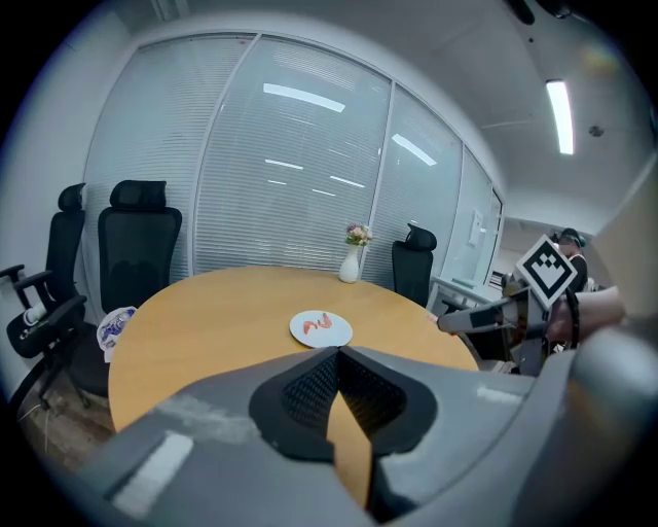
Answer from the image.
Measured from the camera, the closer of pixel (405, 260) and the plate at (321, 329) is the plate at (321, 329).
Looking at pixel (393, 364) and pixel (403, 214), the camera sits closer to pixel (393, 364).
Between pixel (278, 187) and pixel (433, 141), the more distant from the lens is pixel (433, 141).
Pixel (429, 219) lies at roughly 1.212 metres from the camera.
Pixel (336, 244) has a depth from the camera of 1.000 metres.
